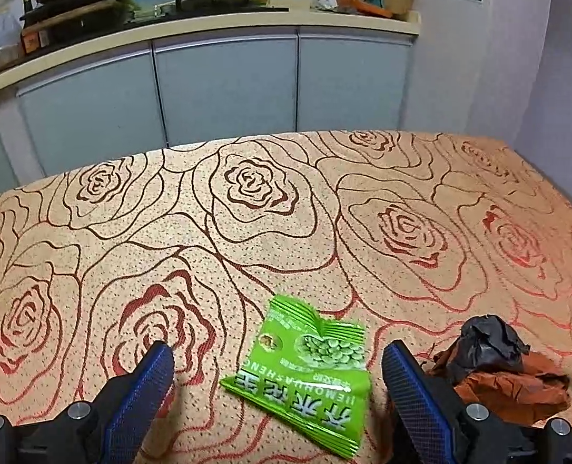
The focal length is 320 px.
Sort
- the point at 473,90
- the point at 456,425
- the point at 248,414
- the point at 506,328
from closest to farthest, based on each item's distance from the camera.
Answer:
the point at 456,425, the point at 506,328, the point at 248,414, the point at 473,90

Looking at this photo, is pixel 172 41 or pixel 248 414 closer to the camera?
pixel 248 414

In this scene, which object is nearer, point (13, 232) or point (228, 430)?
point (228, 430)

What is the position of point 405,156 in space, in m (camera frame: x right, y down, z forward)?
(0.116, -0.076, 0.298)

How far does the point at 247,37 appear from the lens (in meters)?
0.694

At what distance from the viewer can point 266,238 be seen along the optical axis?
0.667 ft

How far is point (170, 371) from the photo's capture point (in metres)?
0.112

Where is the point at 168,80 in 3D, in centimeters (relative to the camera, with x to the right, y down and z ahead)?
(-28.0, -37.6, 69.2)

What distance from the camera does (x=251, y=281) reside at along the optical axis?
0.177 metres

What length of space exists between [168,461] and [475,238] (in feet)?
0.775

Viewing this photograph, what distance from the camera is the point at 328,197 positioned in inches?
9.41

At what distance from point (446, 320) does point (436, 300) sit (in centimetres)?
1.4

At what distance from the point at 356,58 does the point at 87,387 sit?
0.948 m

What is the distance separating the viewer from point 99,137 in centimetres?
70.8

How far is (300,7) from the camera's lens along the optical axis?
1057 mm

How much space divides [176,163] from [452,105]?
82.3 centimetres

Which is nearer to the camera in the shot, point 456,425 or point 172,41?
point 456,425

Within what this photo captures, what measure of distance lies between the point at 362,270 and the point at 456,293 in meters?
0.061

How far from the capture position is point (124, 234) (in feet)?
0.673

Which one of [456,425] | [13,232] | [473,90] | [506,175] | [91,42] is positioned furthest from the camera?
[473,90]

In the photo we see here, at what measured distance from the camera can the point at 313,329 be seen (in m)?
0.133

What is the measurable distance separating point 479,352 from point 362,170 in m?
0.203

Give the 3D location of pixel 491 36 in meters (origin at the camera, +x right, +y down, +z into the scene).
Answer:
(0.515, -0.507, 0.582)
